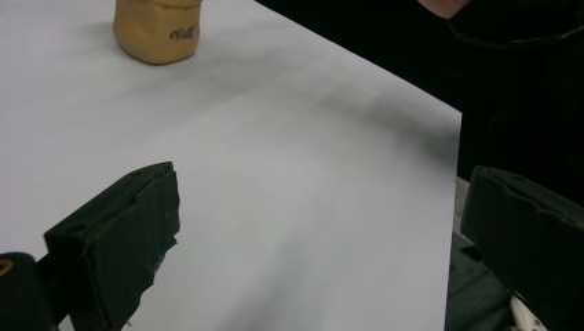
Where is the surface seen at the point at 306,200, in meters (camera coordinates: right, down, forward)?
(0.013, 0.028, 0.238)

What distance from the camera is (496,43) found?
0.868 ft

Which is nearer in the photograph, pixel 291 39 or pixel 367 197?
pixel 367 197

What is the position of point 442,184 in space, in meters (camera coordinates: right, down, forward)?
(0.163, 0.021, 0.318)

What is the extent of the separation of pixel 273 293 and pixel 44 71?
0.844ft

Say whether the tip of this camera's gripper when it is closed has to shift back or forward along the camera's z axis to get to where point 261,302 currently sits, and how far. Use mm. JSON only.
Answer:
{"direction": "forward", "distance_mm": 57}

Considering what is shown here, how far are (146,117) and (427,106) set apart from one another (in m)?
0.394

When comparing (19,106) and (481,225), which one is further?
(19,106)

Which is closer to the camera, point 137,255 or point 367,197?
point 137,255

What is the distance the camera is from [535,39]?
250mm

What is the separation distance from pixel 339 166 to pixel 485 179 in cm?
20.3

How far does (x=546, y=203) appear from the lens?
66 millimetres

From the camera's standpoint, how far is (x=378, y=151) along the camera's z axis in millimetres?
324

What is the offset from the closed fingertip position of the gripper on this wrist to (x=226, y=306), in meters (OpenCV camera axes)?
(-0.046, 0.071, 0.050)

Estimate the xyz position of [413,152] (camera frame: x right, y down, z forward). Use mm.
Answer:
(143, -15, 345)

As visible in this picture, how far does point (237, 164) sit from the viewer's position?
9.50 inches

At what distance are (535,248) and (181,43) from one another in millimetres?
324

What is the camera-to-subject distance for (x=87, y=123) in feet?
0.725

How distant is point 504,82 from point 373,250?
21.3 centimetres

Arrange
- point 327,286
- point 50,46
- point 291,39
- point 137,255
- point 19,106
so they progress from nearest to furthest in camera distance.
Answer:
point 137,255 → point 327,286 → point 19,106 → point 50,46 → point 291,39

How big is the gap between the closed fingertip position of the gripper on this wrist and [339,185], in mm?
155

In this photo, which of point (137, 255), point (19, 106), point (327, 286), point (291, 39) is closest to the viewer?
point (137, 255)

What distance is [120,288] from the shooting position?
0.064 meters

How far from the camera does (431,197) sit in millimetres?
294

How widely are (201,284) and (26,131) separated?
160 millimetres

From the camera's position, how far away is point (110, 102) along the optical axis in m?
0.245

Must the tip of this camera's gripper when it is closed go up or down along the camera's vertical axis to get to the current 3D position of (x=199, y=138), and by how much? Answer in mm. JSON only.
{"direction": "up", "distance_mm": 29}
